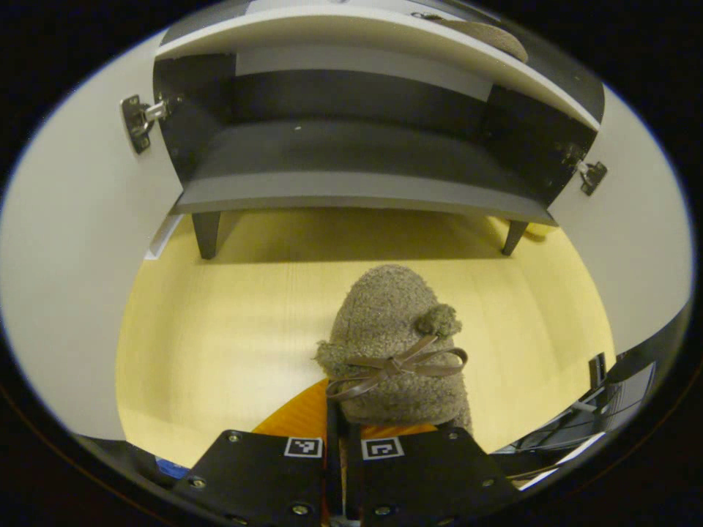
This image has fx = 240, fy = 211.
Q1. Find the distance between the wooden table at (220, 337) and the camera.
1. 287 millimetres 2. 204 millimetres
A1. 2

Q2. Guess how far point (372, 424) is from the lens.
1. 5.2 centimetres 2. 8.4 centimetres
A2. 2

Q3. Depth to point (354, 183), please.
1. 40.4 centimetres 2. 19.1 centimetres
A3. 2

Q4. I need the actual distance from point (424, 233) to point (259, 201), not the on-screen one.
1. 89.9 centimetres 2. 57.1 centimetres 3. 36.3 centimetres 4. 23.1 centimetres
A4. 4

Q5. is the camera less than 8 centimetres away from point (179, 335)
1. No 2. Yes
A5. 1

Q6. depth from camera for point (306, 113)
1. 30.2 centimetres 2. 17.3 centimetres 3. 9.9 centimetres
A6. 1

